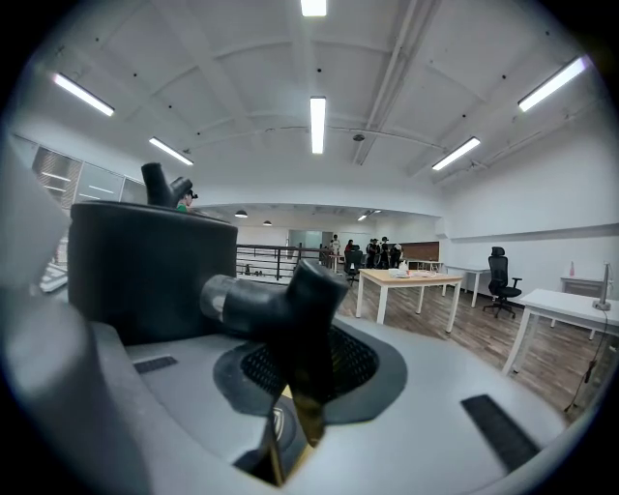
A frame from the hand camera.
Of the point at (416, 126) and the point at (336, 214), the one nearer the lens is the point at (416, 126).
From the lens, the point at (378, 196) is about three hundred seventy-six centimetres away.
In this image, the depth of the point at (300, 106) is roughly two hundred thirty-one centimetres.
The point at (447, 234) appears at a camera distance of three hundred fifty-four centimetres.
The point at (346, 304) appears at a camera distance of two hundred sixty-five centimetres.
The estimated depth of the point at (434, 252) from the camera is four hundred eleven centimetres.
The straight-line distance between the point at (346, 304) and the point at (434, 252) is three hundred ninety centimetres.
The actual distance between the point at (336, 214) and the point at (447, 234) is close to three hundred seventy centimetres.
